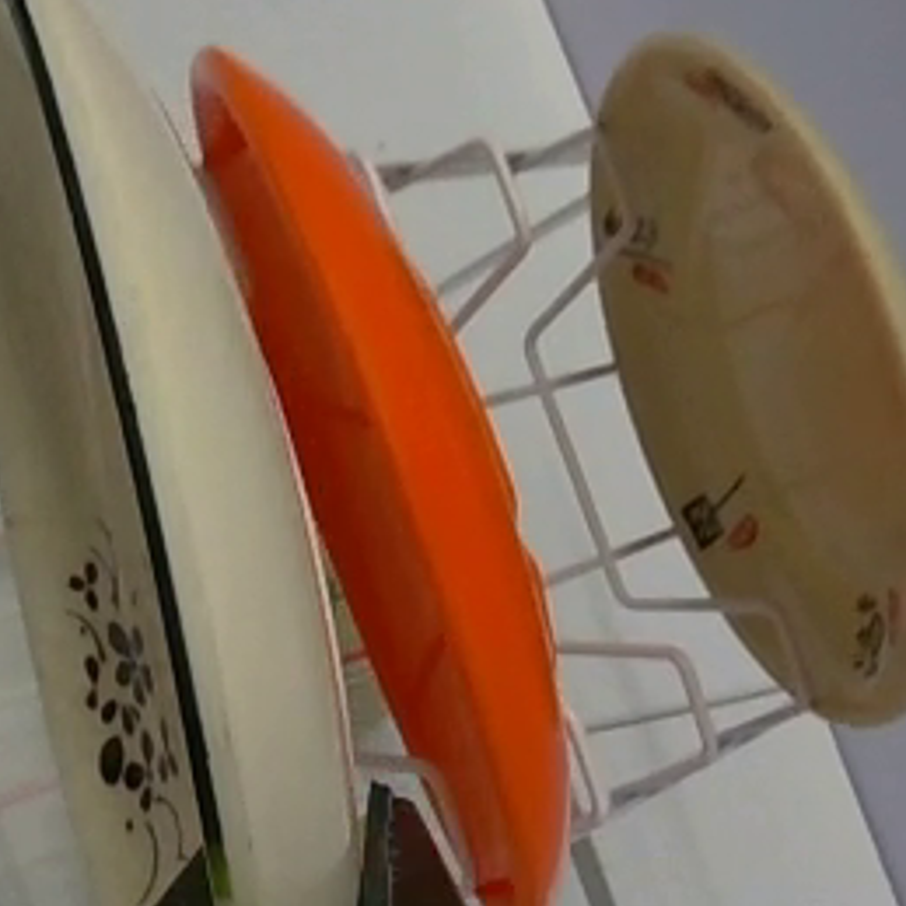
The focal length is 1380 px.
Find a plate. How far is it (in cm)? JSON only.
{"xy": [778, 372], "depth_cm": 30.6}
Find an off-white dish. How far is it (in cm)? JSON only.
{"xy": [201, 564], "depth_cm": 10.1}
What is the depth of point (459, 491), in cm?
16.8
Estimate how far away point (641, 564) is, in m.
0.671
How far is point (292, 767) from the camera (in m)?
0.106
